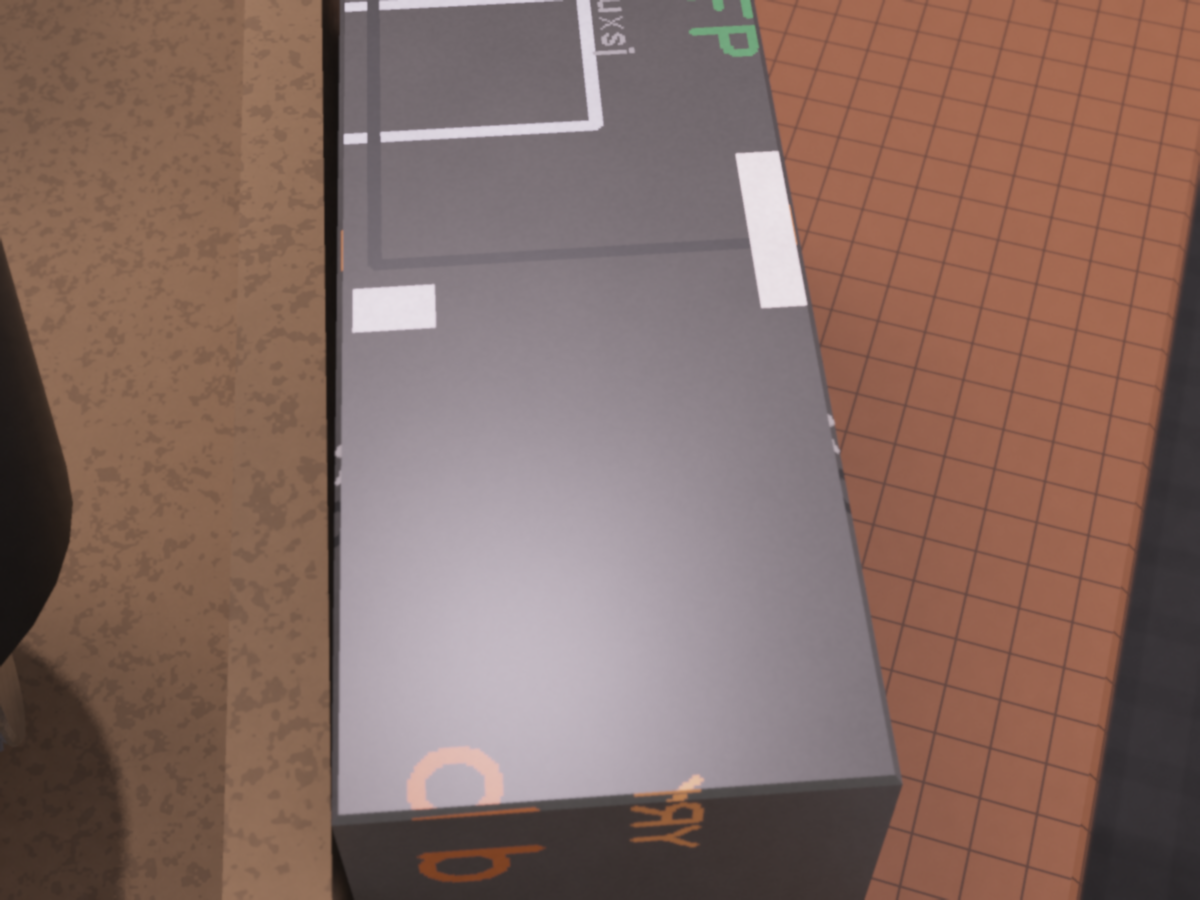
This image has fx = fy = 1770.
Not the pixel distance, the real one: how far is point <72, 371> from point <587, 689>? roughly 17.1 cm
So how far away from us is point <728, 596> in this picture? roughly 19.6 cm
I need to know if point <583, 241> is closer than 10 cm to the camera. nope
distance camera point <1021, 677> roughly 29.5 cm
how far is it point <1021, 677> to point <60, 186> roughly 20.7 cm
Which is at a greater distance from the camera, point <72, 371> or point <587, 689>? point <72, 371>
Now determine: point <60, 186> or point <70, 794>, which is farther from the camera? point <60, 186>
